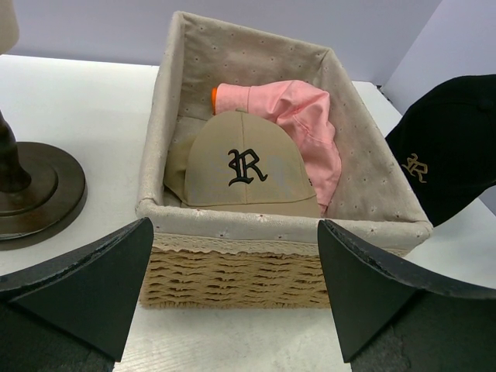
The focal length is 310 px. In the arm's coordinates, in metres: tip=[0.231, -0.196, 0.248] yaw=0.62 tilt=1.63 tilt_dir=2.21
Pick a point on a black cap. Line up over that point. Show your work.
Black cap: at (442, 143)
Going straight down, the gripper lands at: (179, 352)
Offset right in the picture ≈ 0.301 m
Offset up in the picture ≈ 0.248 m
Picture right, in the arm's axes = (cos(yaw), sin(yaw)) = (cos(0.62), sin(0.62)) = (0.814, 0.581)
Picture up, in the arm's axes = (-sin(yaw), cos(yaw)) = (-0.581, 0.814)
Move = offset right * picture right + offset up * picture up = 0.301 * (0.814, 0.581) + 0.248 * (-0.581, 0.814) = (0.101, 0.377) m
Target = tip + move = (0.231, -0.196) + (0.101, 0.377) = (0.332, 0.181) m
Distance to move = sqrt(0.101^2 + 0.377^2) = 0.390 m
Lined up before moving (within 0.02 m)? 0.390 >= 0.02, so no
